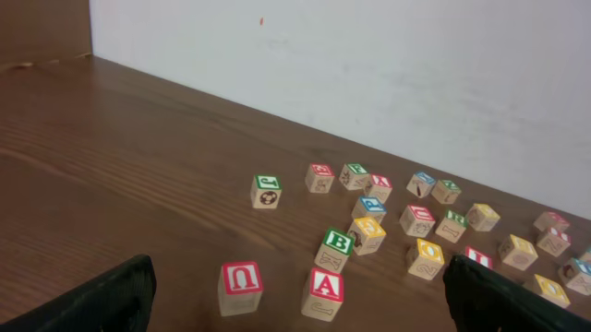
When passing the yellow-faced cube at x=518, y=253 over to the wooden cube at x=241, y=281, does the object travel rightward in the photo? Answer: No.
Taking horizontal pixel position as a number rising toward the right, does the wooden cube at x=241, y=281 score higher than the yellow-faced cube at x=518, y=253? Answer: No.
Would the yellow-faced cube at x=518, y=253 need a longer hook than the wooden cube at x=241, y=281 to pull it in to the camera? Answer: Yes.
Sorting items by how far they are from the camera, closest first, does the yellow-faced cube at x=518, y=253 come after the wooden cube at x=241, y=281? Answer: Yes.
